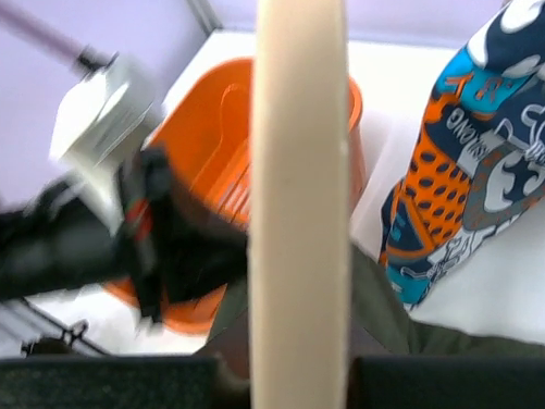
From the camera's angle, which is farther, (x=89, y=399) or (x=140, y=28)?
(x=140, y=28)

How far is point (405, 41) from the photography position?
79.8cm

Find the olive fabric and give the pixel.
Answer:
(384, 314)

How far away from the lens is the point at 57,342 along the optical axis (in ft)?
1.88

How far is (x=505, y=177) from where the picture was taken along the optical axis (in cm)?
41.5

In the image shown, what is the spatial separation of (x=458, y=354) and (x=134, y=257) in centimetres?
40.3

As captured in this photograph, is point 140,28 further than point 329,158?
Yes

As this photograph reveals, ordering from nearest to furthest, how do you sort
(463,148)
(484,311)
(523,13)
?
(523,13) < (463,148) < (484,311)

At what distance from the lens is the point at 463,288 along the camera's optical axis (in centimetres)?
52.0

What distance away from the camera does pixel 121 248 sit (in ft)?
0.80

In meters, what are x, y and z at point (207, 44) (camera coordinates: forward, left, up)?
(1.011, 0.149, 0.368)

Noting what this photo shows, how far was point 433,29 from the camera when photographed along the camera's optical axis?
0.76m

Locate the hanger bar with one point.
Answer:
(297, 202)

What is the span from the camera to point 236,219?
68.2 cm

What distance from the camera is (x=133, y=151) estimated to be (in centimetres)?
21.9

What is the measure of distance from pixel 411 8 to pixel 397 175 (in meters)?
0.32

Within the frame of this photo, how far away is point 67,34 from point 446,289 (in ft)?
2.49

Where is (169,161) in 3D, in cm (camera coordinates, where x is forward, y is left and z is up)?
(26.1, 6.1, 2.5)

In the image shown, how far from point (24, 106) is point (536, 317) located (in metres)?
0.84
